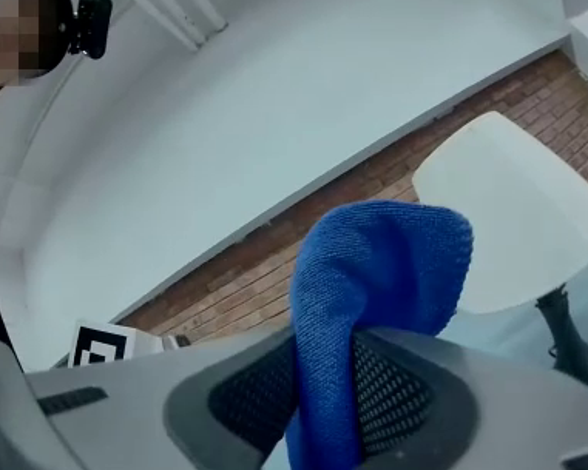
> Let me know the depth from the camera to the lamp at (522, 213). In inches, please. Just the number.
5.8
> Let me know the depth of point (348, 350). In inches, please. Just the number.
3.8
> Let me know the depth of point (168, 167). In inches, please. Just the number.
47.4
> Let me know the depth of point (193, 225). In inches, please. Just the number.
42.4
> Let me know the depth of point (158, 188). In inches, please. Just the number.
47.8
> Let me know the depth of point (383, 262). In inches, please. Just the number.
3.9
